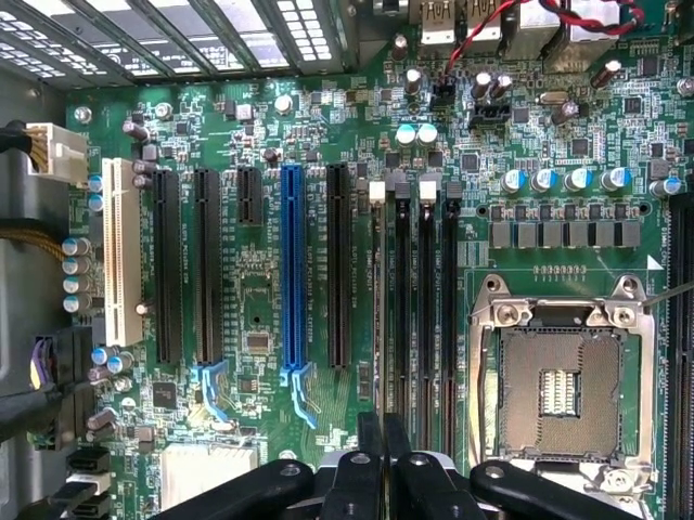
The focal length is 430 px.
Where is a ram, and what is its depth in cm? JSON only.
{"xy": [377, 302], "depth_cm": 19.1}
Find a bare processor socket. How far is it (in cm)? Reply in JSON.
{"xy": [560, 379], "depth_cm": 18.5}
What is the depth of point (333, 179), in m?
0.188
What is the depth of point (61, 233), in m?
0.208
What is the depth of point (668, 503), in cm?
18.1
